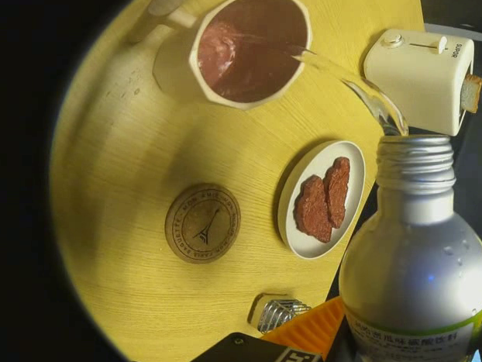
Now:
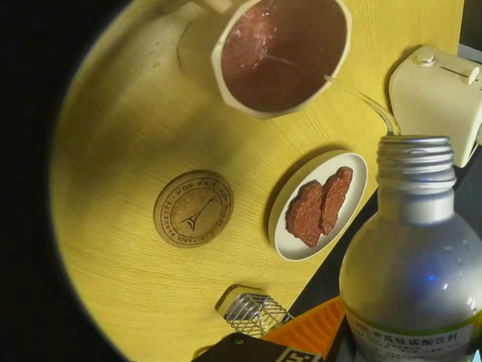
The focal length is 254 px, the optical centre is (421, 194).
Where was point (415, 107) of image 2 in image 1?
[393, 86]
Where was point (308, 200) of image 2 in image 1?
[312, 195]
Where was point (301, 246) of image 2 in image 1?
[316, 244]
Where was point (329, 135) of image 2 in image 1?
[318, 128]
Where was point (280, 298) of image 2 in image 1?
[308, 300]
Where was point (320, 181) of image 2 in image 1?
[319, 175]
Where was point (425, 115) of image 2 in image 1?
[405, 92]
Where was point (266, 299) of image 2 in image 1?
[294, 303]
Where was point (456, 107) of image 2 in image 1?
[433, 78]
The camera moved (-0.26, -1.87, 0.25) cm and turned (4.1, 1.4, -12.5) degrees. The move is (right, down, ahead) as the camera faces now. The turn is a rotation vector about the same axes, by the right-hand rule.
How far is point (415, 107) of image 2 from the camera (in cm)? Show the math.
Match in image 1: (393, 86)
Lens distortion: too large to triangulate
Depth by eye ≈ 37.2 cm
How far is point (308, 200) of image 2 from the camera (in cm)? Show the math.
Match in image 1: (312, 195)
Lens distortion: too large to triangulate
Depth by eye ≈ 33.3 cm
